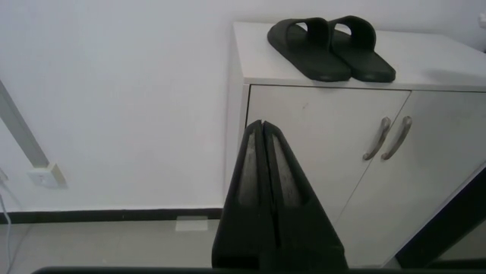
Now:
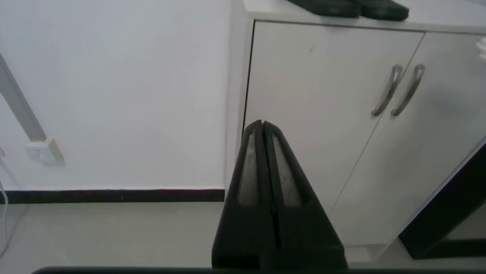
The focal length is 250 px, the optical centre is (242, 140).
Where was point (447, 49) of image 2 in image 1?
[433, 103]
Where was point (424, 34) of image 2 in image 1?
[410, 92]
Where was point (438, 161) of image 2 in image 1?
[428, 195]
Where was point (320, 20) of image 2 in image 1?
[313, 83]
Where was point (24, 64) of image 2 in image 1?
[29, 96]
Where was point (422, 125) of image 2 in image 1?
[412, 165]
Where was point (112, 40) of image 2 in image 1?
[114, 74]
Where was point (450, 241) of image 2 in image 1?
[442, 261]
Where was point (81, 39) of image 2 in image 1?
[84, 73]
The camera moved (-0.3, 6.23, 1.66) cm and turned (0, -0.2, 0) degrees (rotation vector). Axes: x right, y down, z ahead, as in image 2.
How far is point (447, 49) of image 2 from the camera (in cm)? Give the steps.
Same point in image 1: (433, 103)
Lens distortion: small
With the camera's turn undone = (433, 103) rotated by (0, 0.2, 0) degrees = (434, 103)
Parallax in y = 103 - 49 = 54 px
Pixels from centre = 103 - 140 = -37 px
Depth = (focal length * move down - pixels from centre * move ahead) / parallax = (250 * 6.23 - (-37) * 1.66) / 54 = (1557.5 - (-61.42)) / 54 = 1618.92 / 54 = 30.0 cm
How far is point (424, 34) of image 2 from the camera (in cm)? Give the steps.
Same point in image 1: (410, 92)
Lens distortion: small
With the camera's turn undone = (410, 92) rotated by (0, 0.2, 0) degrees = (411, 92)
Parallax in y = 92 - 34 = 58 px
Pixels from centre = 92 - 140 = -48 px
Depth = (focal length * move down - pixels from centre * move ahead) / parallax = (250 * 6.23 - (-48) * 1.66) / 58 = (1557.5 - (-79.68)) / 58 = 1637.18 / 58 = 28.2 cm
